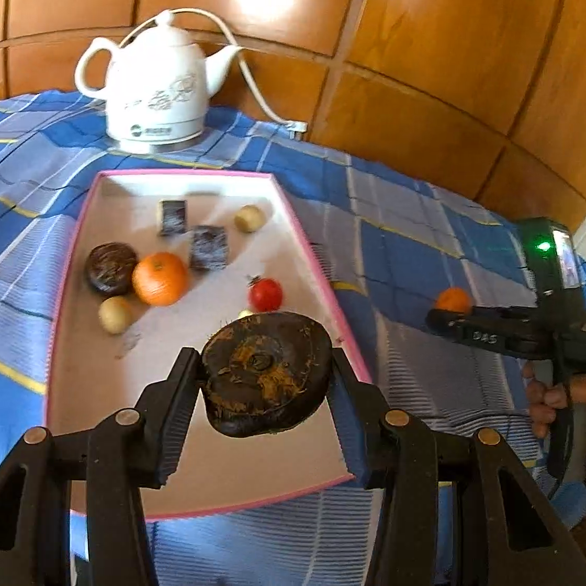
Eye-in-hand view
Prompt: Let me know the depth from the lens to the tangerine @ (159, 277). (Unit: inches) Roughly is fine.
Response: Depth: 8 inches.

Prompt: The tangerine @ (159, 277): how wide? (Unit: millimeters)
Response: About 38 millimeters.

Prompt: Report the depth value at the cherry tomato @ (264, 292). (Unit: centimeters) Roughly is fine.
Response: That's 23 centimeters.

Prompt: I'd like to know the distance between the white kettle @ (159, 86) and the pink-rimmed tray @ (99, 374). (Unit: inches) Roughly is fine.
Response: Close to 13 inches.

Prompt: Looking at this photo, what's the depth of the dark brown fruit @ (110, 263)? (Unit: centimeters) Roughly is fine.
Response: The dark brown fruit @ (110, 263) sits about 22 centimeters away.

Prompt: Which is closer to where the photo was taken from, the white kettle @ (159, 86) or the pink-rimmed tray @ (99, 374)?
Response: The pink-rimmed tray.

